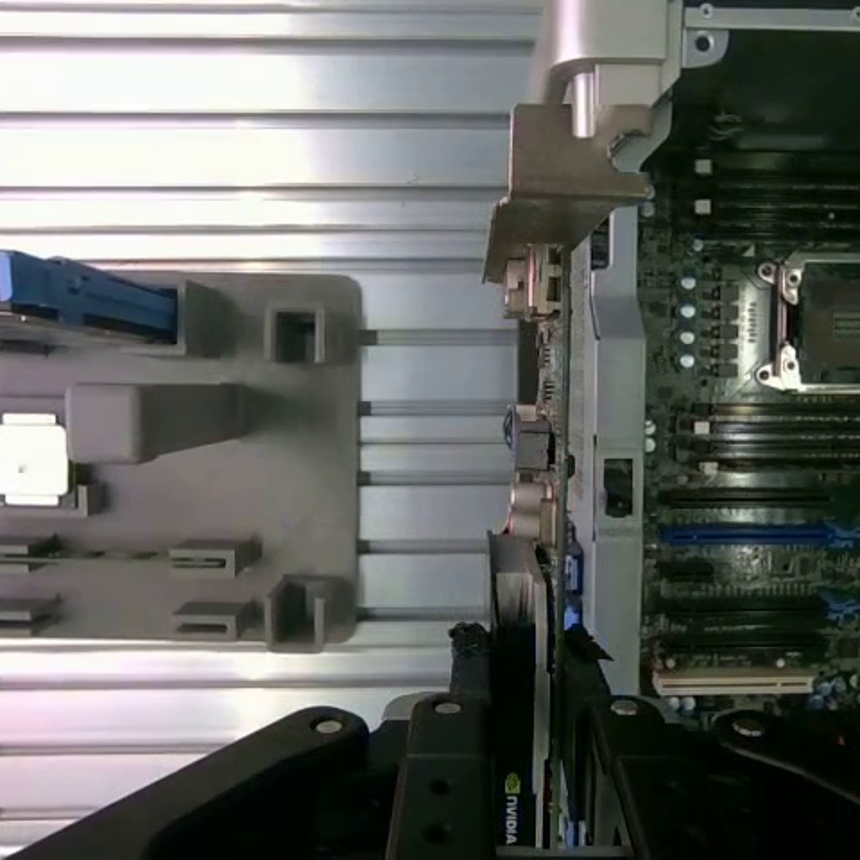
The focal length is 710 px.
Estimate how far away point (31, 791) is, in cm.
41.4
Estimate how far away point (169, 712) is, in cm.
41.1
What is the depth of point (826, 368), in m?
0.383
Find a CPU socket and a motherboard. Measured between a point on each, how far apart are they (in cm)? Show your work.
CPU socket: pixel (848, 309), depth ~ 38.0 cm
Motherboard: pixel (857, 416), depth ~ 38.6 cm
Difference in the image plane ~ 5.9 cm
Depth difference = 38.6 - 38.0 = 0.6 cm
Distance = sqrt(difference in the image plane**2 + depth difference**2) = sqrt(5.9**2 + 0.6**2) = 5.9 cm
